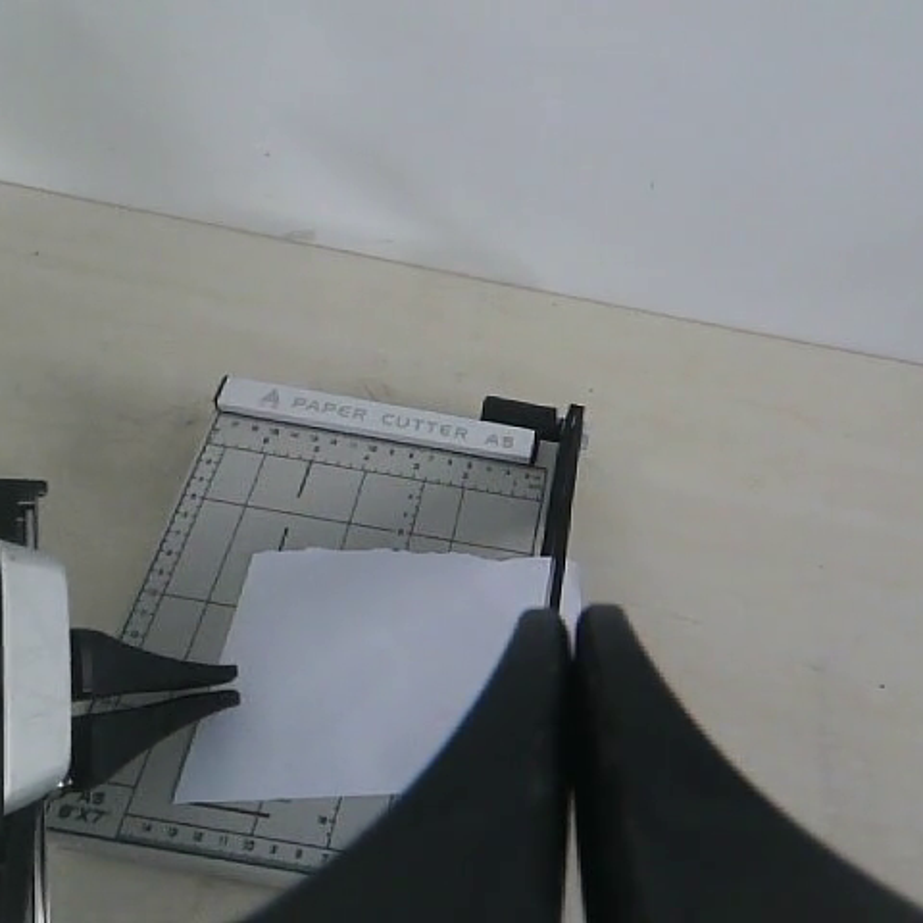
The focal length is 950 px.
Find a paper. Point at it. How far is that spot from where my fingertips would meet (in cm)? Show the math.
Where the fingertips would meet: at (567, 678), depth ≈ 12.1 cm
Paper: at (366, 652), depth ≈ 42.6 cm
Forward = object depth - fingertip depth = 42.6 - 12.1 = 30.5 cm
Right of the fingertips ≈ -9.0 cm
Down from the fingertips ≈ 7.5 cm
Total distance = √(forward² + right² + down²) = √(30.5² + (-9.0)² + 7.5²) = 32.7 cm
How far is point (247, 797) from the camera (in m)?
0.387
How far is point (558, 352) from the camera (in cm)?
58.4
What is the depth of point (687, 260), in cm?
57.0
